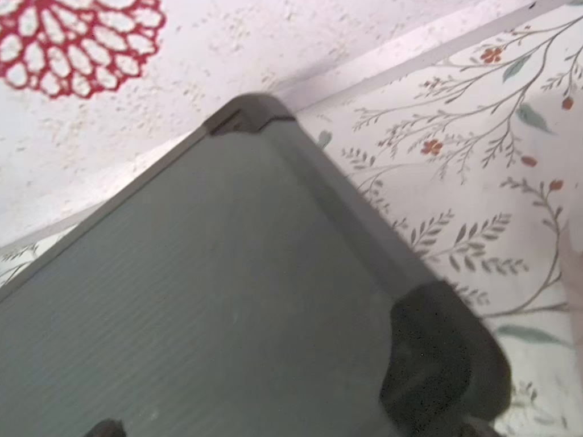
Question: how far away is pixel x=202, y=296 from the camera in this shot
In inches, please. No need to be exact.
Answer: Depth: 8 inches.

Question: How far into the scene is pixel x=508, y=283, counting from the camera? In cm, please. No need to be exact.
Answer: Somewhere near 24 centimeters.

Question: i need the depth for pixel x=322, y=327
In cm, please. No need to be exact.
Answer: I'd say 16 centimeters.

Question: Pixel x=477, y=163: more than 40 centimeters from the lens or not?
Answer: nope

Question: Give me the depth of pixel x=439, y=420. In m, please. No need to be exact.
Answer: I'd estimate 0.13 meters.

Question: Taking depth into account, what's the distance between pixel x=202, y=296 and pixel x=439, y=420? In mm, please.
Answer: They're about 118 millimeters apart.

